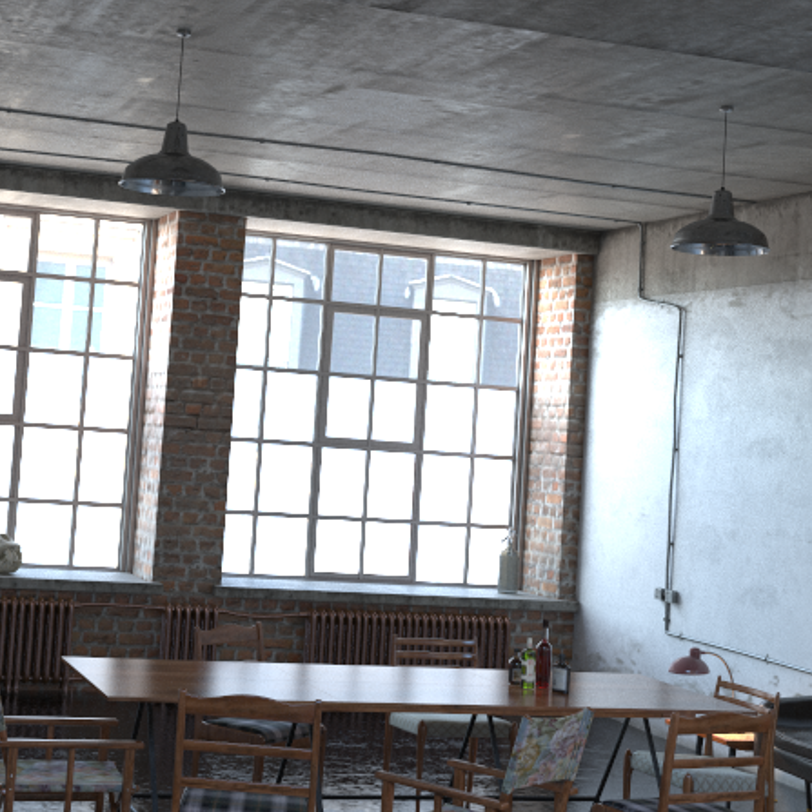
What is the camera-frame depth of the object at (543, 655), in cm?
783.0
